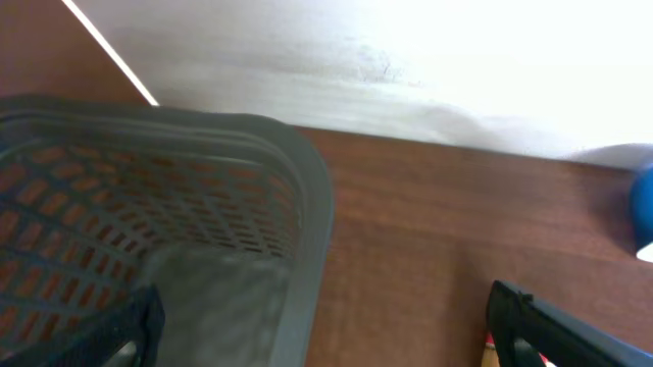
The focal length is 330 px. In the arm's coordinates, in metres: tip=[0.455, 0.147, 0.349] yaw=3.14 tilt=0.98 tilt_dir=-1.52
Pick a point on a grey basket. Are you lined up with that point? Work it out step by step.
Grey basket: pixel (173, 198)
Where the gripper would land, going straight down: (349, 355)
Offset right in the picture: about -0.167 m
Offset up in the picture: about 0.133 m
Picture right, in the arm's axes = (cos(yaw), sin(yaw)) = (cos(3.14), sin(3.14)) = (-1.000, 0.002)
Picture up, in the arm's axes = (-sin(yaw), cos(yaw)) = (-0.002, -1.000)
Move = offset right * picture right + offset up * picture up = -0.167 * (-1.000, 0.002) + 0.133 * (-0.002, -1.000) = (0.167, -0.133) m
New position = tip + move = (0.455, 0.147) + (0.167, -0.133) = (0.622, 0.014) m
Distance to move = sqrt(0.167^2 + (-0.133)^2) = 0.213 m
Lined up (within 0.02 m)? 0.213 >= 0.02, so no
